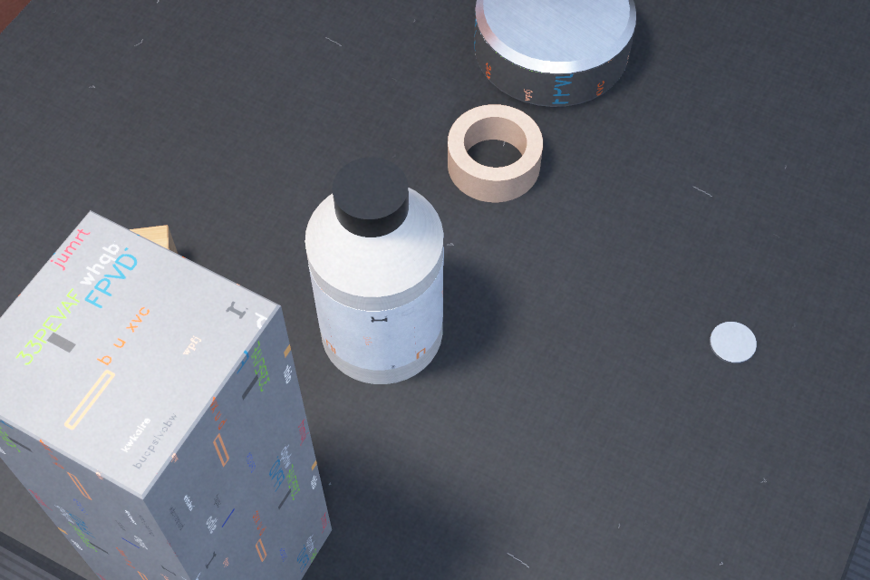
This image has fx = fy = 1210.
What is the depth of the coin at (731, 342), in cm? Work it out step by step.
Real size ≈ 2.2 cm
Opposite edges: (710, 342), (756, 342)
Apparent size = 756 - 710 = 46 px
Depth = focal length * real size / apparent size = 1210 * 2.2 / 46 = 57.9 cm
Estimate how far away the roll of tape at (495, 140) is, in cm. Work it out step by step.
Real size ≈ 5.2 cm
Opposite edges: (495, 104), (495, 201)
Apparent size = 201 - 104 = 97 px
Depth = focal length * real size / apparent size = 1210 * 5.2 / 97 = 64.9 cm
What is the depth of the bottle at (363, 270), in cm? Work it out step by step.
Real size ≈ 5.6 cm
Opposite edges: (309, 270), (442, 270)
Apparent size = 442 - 309 = 133 px
Depth = focal length * real size / apparent size = 1210 * 5.6 / 133 = 50.9 cm
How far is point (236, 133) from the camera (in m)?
0.636
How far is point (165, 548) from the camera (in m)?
0.365
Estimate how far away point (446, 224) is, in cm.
60.7
